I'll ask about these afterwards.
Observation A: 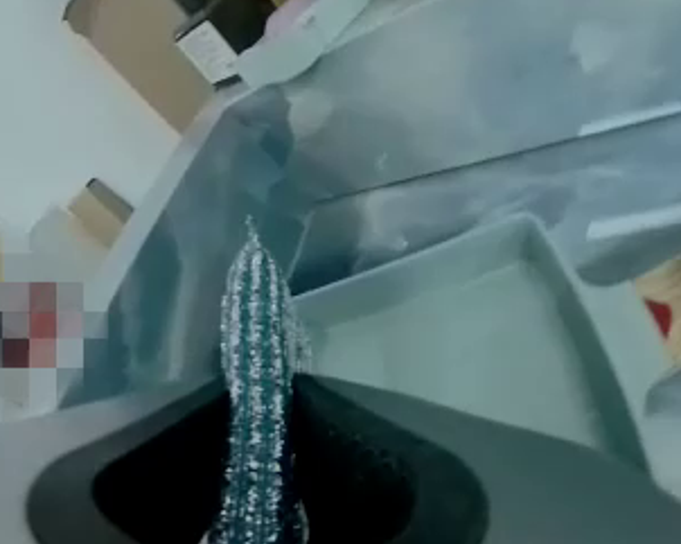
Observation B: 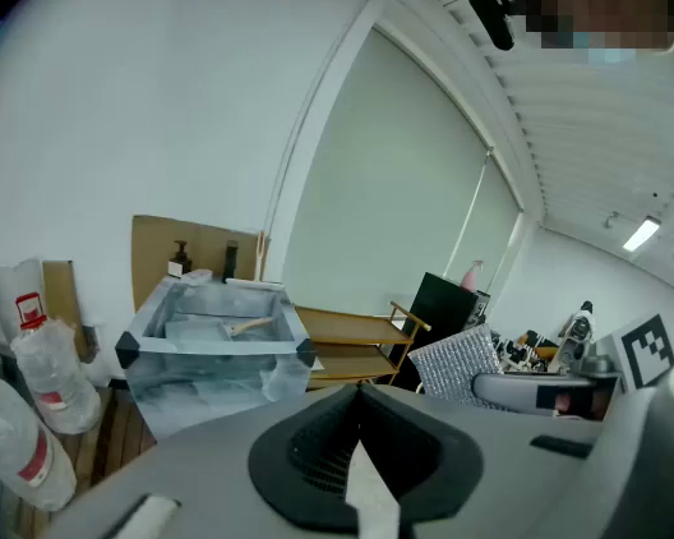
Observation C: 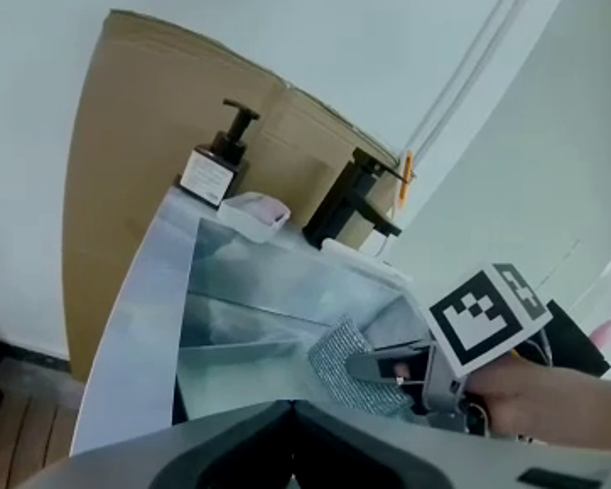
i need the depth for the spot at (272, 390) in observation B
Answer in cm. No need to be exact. 48 centimeters
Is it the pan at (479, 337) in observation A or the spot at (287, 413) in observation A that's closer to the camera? the spot at (287, 413) in observation A
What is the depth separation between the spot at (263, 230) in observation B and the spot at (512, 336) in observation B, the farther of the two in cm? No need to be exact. 188 centimeters
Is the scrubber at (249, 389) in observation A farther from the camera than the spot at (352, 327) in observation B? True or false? false
